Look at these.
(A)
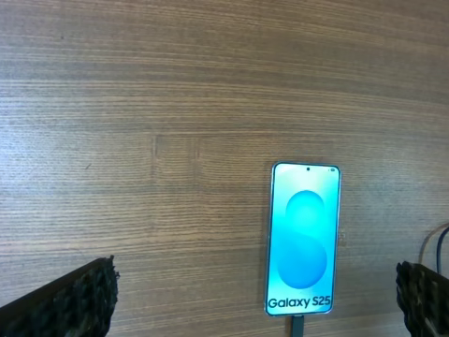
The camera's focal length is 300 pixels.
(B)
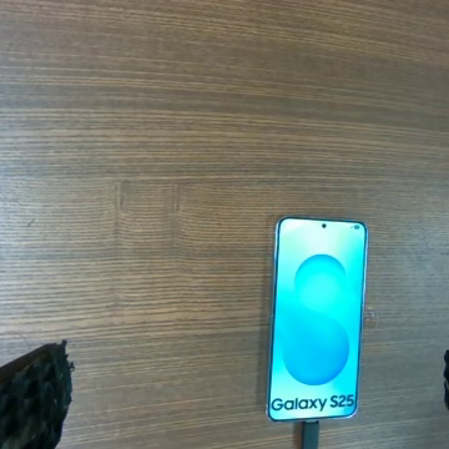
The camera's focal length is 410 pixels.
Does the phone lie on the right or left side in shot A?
Right
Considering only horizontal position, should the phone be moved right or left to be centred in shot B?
Left
